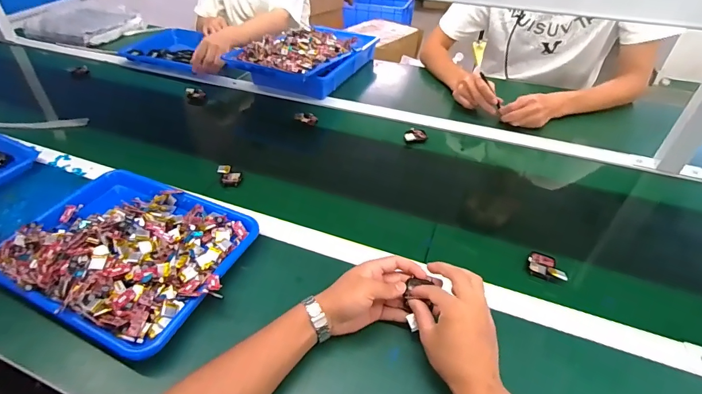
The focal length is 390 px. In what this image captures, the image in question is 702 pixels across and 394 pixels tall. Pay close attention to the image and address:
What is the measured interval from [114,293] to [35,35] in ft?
3.924

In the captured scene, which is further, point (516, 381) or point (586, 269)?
point (586, 269)

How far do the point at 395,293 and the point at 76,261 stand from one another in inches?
16.54

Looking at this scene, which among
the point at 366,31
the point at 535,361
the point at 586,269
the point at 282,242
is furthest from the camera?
the point at 366,31

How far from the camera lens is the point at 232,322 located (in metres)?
0.531

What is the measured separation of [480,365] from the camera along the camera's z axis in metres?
0.392

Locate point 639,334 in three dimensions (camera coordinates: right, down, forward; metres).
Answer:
(0.375, 0.178, 0.517)

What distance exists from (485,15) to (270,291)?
879mm

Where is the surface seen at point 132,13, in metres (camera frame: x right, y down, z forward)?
(-0.746, -0.627, 1.282)

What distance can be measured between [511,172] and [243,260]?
35.50 inches

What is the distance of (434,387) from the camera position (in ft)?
1.413

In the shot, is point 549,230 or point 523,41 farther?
point 549,230

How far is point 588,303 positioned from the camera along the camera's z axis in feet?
3.194

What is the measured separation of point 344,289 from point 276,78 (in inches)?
24.77

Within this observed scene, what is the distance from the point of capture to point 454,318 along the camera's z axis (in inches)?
16.34

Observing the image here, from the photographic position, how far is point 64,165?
721mm

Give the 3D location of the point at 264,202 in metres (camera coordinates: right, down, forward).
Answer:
(-0.170, 0.010, 0.751)

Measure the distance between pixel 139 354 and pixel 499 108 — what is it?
0.807m

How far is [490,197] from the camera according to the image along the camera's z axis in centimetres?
122.2

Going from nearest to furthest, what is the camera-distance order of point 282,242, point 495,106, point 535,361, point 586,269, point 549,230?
point 535,361 < point 282,242 < point 495,106 < point 586,269 < point 549,230

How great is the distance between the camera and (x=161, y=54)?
106.5 cm

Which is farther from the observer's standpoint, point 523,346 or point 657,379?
point 523,346

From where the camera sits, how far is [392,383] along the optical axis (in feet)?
1.437
